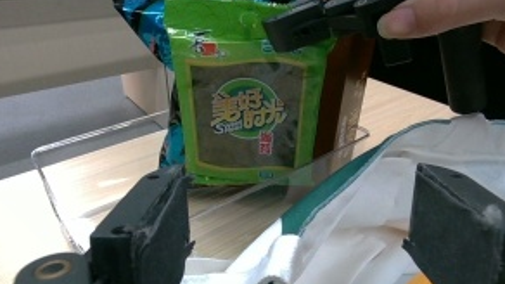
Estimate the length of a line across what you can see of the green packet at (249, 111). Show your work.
Real size ≈ 14.2 cm
Edges: (249, 0), (249, 182)
Size in pixels = 182 - 0 = 182 px
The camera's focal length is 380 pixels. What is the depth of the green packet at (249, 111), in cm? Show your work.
Distance from the camera = focal length · real size / size in pixels = 380 · 14.2 / 182 = 29.6 cm
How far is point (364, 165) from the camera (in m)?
0.19
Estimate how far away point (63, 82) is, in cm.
141.6
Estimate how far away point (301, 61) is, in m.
0.26
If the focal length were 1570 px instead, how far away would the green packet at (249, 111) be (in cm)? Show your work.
Distance from the camera = focal length · real size / size in pixels = 1570 · 14.2 / 182 = 122.5 cm
